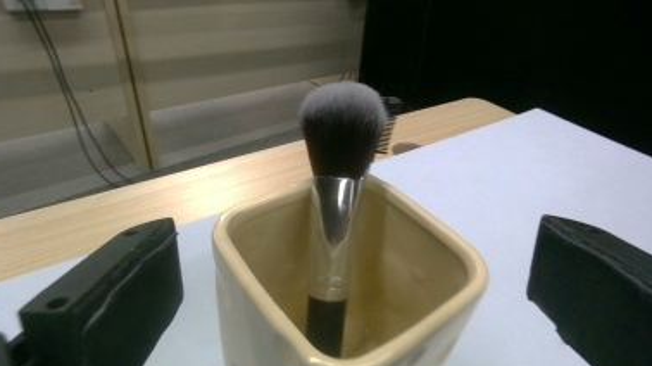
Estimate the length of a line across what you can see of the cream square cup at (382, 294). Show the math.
True size ~ 9.6 cm
Endpoints: (219, 307), (486, 287)
Size in the image = sqrt((486 - 219)**2 + (307 - 287)**2) = 268 px
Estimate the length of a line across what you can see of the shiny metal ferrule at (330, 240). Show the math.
True size ~ 4.9 cm
Endpoints: (323, 299), (338, 178)
Size in the image = sqrt((338 - 323)**2 + (299 - 178)**2) = 122 px
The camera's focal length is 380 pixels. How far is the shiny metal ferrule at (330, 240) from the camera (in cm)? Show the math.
Distance from the camera = focal length * true size / size in the image = 380 * 4.9 / 122 = 15.3 cm
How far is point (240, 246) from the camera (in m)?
0.149
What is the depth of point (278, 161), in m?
0.415
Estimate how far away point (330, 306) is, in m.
0.151
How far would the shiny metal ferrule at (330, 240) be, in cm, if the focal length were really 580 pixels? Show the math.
Distance from the camera = focal length * true size / size in the image = 580 * 4.9 / 122 = 23.3 cm
